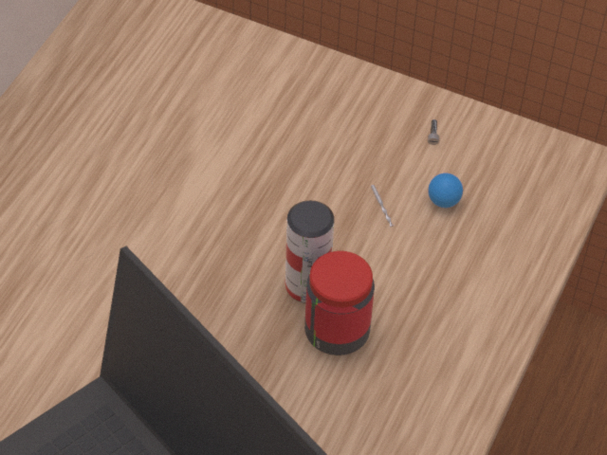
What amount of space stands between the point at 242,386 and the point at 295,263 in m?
0.280

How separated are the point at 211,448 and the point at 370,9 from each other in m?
1.040

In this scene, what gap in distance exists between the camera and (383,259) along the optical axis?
1.921 m

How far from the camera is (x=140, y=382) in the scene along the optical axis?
1.727 metres

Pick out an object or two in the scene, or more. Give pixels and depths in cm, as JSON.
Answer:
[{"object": "jar", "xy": [339, 302], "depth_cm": 175.1}]

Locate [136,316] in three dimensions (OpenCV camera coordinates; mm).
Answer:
(-176, 93, 1682)

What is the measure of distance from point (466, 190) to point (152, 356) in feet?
1.658

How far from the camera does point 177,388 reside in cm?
167.0

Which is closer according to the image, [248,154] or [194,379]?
[194,379]

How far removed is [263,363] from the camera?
1825mm

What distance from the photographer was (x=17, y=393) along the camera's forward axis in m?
1.792

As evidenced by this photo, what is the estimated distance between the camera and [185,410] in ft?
5.497

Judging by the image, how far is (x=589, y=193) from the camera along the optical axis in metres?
1.991

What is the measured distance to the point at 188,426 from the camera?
168.3cm

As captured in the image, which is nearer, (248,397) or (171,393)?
(248,397)

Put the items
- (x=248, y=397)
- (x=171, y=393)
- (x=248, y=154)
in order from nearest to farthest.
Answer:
(x=248, y=397), (x=171, y=393), (x=248, y=154)

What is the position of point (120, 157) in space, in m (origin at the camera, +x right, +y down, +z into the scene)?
(-0.229, -0.087, 2.008)

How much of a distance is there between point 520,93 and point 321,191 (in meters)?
0.624
